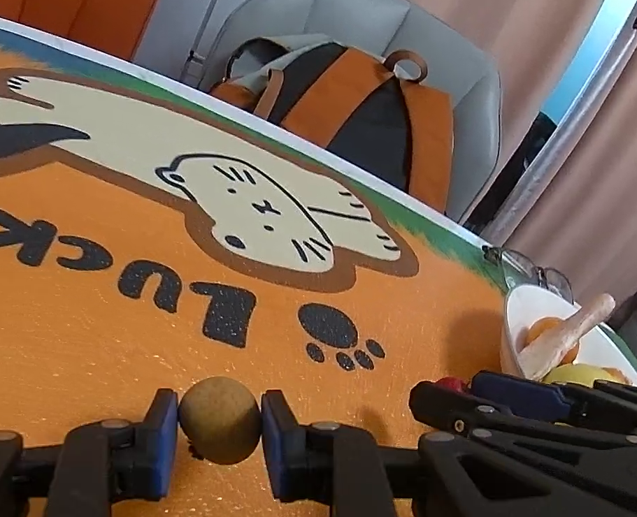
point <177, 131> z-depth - 0.361m
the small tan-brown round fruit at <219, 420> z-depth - 0.133m
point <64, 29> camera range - 0.784m
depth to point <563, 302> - 0.388m
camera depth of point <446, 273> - 0.405m
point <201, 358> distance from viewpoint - 0.214m
